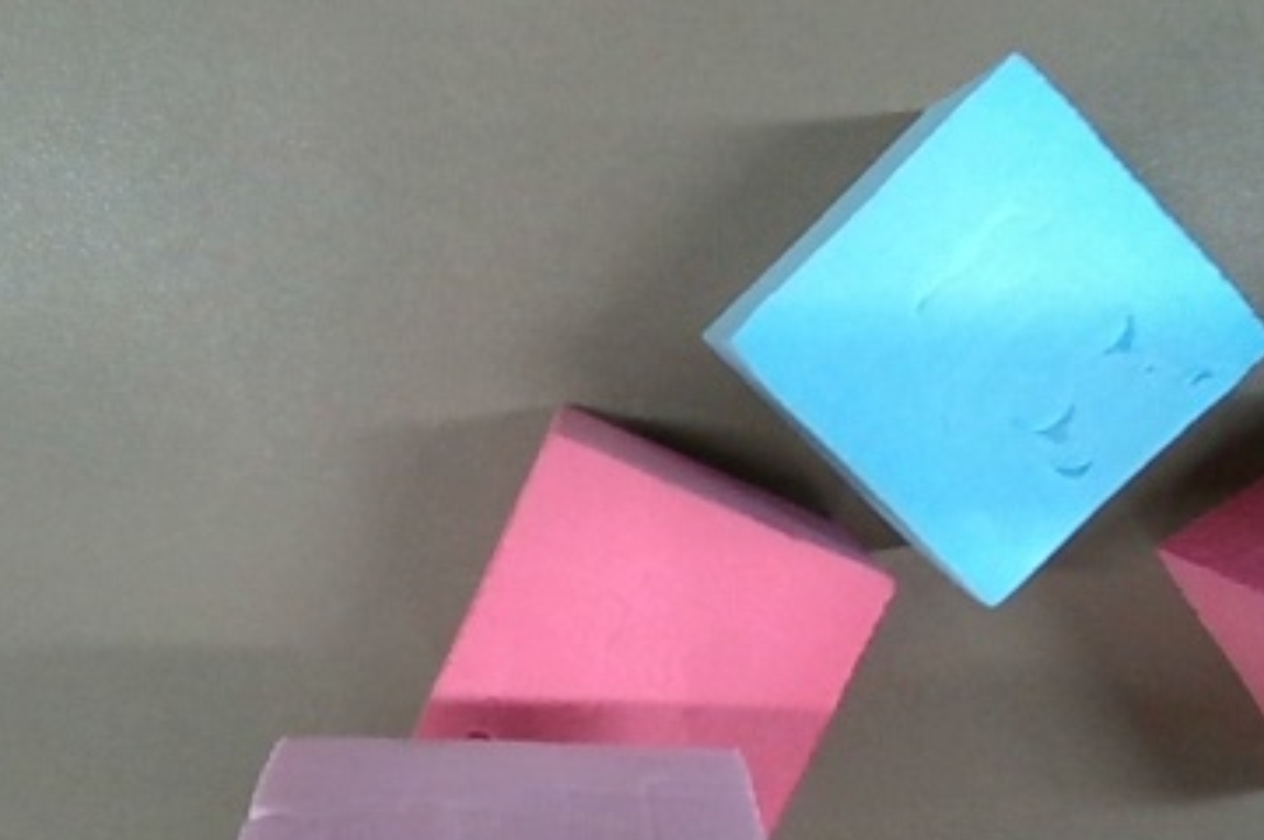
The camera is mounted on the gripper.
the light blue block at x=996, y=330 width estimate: 6 centimetres
